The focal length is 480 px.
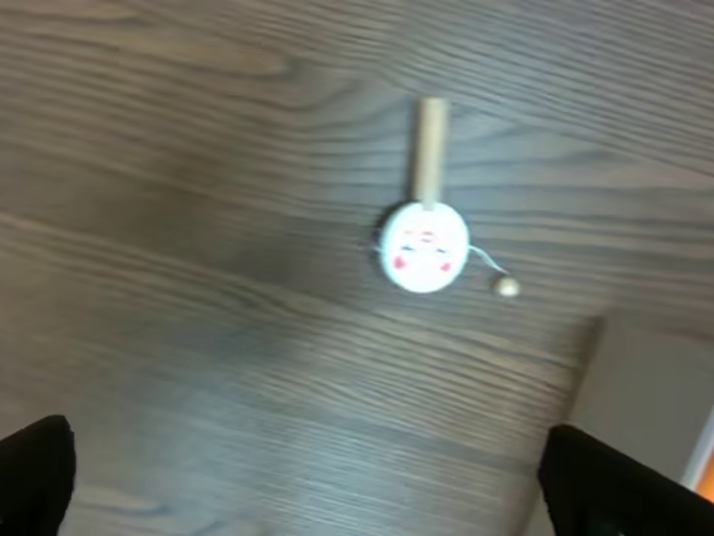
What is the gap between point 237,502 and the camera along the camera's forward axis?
12.21 inches

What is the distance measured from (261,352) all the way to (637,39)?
10.81 inches

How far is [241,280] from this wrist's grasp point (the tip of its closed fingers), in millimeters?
199

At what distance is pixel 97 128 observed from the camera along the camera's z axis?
0.26 m

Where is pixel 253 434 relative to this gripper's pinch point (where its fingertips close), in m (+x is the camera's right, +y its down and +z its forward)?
(-0.056, 0.072, 0.207)

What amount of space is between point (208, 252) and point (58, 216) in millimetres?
90

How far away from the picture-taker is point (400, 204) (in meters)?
0.28

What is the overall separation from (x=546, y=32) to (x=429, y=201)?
0.11 meters

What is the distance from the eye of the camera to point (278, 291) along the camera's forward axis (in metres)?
0.29

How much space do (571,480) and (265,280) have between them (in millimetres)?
218

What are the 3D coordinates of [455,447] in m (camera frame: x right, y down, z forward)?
(0.062, 0.115, 0.315)

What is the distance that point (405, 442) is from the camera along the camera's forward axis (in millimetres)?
312

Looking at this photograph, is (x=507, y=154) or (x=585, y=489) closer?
(x=585, y=489)

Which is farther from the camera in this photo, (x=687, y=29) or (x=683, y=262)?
(x=683, y=262)

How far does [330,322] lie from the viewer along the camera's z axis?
0.29 metres

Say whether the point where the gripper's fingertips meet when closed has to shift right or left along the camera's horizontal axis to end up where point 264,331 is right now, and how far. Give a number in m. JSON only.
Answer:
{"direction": "left", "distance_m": 0.047}

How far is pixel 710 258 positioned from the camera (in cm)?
30.2

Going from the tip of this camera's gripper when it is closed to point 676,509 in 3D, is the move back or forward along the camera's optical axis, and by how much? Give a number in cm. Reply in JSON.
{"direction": "back", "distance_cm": 2.8}

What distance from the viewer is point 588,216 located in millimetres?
293

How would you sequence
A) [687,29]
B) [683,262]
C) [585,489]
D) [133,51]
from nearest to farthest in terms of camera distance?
[585,489] → [133,51] → [687,29] → [683,262]

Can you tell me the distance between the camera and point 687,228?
0.30 metres

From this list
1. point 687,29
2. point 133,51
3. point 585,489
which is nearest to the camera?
point 585,489

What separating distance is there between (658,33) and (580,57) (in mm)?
42

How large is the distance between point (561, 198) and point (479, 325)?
0.09 m

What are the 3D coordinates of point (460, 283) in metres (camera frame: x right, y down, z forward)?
(0.061, 0.009, 0.295)

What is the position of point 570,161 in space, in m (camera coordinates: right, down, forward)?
(0.120, -0.060, 0.285)

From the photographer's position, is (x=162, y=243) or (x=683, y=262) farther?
(x=683, y=262)
